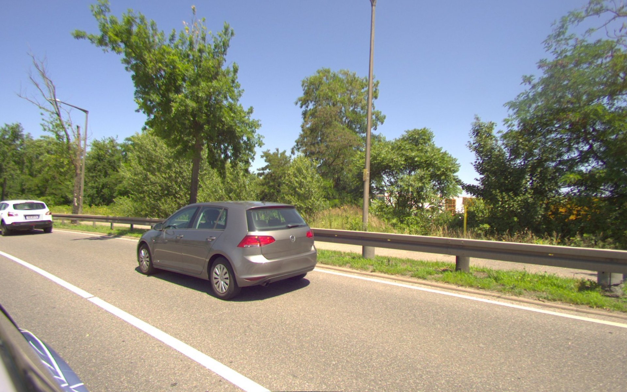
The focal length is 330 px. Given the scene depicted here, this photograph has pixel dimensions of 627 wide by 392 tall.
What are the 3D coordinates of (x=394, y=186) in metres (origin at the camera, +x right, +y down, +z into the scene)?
(4.20, -0.38, 15.86)

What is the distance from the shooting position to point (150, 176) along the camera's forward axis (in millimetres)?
21684

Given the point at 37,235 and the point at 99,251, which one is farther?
the point at 37,235

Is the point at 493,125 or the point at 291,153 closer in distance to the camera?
the point at 493,125

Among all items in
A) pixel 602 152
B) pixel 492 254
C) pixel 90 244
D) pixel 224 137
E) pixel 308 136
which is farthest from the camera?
pixel 308 136

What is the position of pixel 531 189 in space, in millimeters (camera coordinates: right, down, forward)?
(5879, -123, 8604)

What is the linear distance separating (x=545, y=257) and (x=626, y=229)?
15.3ft

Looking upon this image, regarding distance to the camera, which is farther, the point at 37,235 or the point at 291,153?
the point at 291,153

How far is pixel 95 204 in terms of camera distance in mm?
41269

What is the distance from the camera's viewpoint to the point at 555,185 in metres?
8.23

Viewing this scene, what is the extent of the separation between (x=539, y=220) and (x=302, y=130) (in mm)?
18231

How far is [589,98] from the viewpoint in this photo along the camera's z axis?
8.91 metres

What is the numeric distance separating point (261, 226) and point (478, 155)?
8.73m

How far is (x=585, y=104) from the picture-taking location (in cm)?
826

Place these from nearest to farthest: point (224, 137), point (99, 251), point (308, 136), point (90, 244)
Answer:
point (99, 251), point (90, 244), point (224, 137), point (308, 136)

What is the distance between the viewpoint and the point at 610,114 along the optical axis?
7377mm

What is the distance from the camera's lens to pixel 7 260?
834 centimetres

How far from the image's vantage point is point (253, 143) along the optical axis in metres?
13.0

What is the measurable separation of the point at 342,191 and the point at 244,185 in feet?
28.3

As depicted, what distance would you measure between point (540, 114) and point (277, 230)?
324 inches

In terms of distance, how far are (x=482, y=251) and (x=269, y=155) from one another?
20477mm

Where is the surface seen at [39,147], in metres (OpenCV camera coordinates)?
(-39.15, -6.68, 47.31)

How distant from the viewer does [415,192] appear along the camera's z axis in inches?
590
